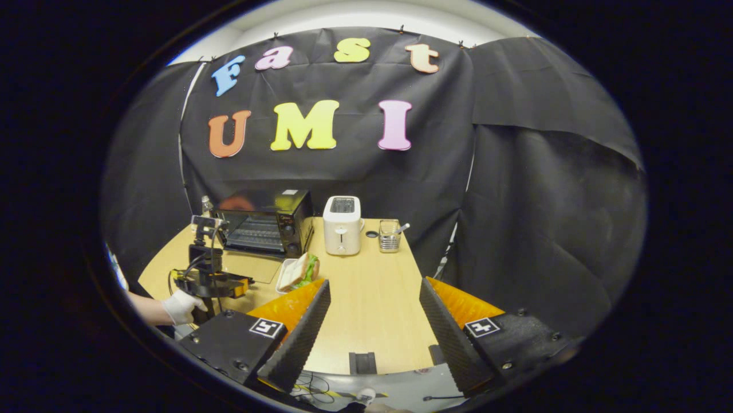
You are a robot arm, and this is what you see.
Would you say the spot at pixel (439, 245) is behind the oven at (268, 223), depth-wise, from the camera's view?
Yep
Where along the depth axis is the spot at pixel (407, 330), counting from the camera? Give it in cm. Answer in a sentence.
Measured from the camera, the spot at pixel (407, 330) is 35.6 centimeters away.
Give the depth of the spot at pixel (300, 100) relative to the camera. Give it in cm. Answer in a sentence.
Relative to the camera, the spot at pixel (300, 100) sits at a depth of 76.0 centimeters.
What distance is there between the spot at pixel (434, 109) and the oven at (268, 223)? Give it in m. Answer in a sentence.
Measured point to point, the spot at pixel (434, 109) and the oven at (268, 223) are 1.050 meters apart.
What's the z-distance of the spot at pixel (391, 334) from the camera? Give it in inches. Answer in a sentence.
The range from the camera to the spot at pixel (391, 334) is 13.7 inches.
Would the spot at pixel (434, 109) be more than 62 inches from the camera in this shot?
Nope
